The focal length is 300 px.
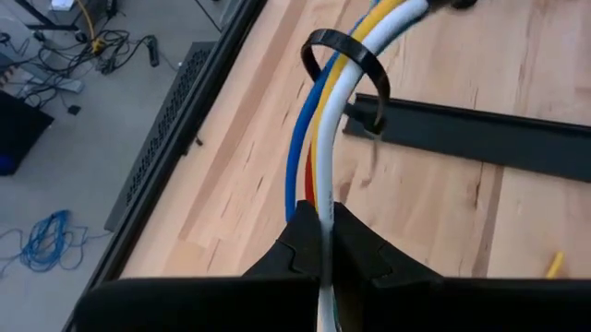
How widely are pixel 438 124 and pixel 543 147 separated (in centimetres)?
9.1

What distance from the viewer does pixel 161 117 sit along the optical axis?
828 mm

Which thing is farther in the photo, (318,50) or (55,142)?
(55,142)

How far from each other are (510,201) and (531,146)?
0.058m

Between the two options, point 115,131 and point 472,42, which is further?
point 115,131

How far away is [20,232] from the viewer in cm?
164.6

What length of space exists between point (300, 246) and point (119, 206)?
81.3 centimetres

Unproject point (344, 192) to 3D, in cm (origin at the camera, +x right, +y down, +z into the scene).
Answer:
(4.8, 2.4, 30.9)

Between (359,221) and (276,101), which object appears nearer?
(359,221)

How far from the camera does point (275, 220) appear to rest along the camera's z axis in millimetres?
318

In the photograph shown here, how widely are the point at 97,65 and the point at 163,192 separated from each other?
222.6cm

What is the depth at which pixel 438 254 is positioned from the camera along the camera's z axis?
26.1 cm

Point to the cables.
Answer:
[323, 138]

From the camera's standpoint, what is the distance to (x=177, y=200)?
36.7 cm

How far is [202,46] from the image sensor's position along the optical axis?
2.935 ft

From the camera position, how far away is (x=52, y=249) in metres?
1.533

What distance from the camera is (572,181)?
0.254 meters

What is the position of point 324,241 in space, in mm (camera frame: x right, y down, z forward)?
(8, 21, 88)
